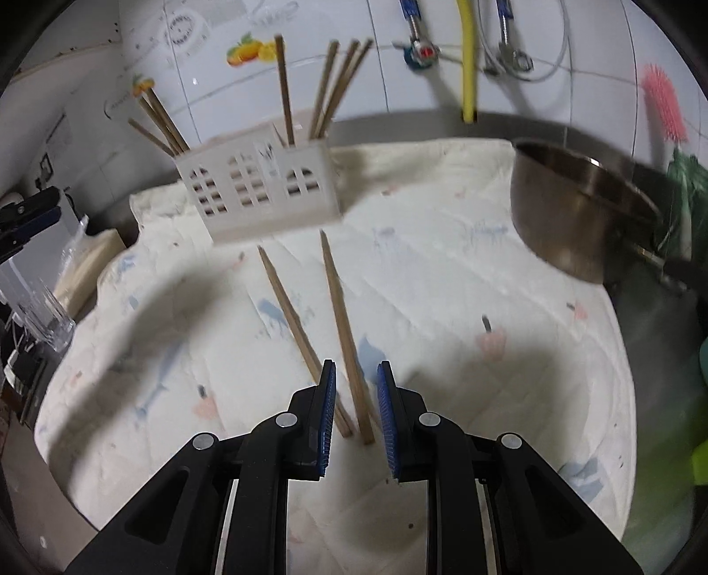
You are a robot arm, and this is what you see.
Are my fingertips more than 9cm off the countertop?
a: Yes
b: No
b
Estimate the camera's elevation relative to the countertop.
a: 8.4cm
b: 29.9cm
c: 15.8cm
c
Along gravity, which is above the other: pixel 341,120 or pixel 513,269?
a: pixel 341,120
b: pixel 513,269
a
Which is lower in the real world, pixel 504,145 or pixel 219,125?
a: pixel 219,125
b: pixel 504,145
b
